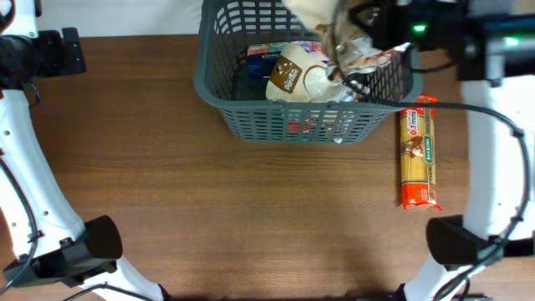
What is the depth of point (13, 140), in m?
0.40
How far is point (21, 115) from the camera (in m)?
0.42
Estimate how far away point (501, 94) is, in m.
0.39
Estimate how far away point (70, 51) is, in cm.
57.9
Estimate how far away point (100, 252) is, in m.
0.45
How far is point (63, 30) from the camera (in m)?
0.57
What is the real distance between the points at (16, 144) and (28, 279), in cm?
15.0
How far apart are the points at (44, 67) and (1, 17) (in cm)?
10.2
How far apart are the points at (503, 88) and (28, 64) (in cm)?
56.7
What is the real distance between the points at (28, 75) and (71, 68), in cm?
7.9
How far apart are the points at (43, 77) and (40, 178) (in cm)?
21.7
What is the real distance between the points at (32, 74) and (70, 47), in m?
0.08
